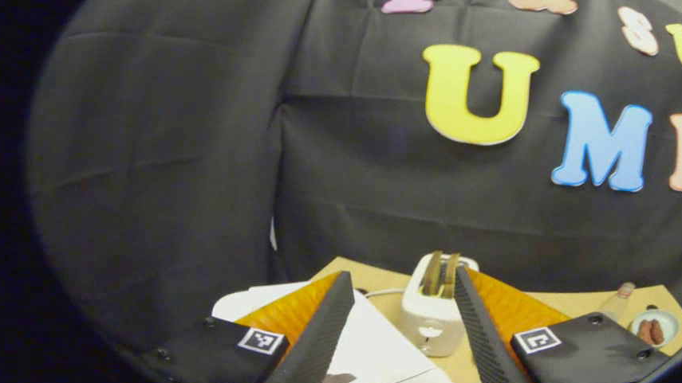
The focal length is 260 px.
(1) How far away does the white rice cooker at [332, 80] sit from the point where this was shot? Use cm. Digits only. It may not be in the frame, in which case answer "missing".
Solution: missing
(2) Q: distance between the surface at [609, 223] and the surface at [493, 152]? Use cm. Digits only.
Solution: 50.5
(3) Depth estimate for the tabletop at [576, 306], please. Use cm. Digits only. It may not be in the frame, in which case answer "missing".
Solution: 45.5
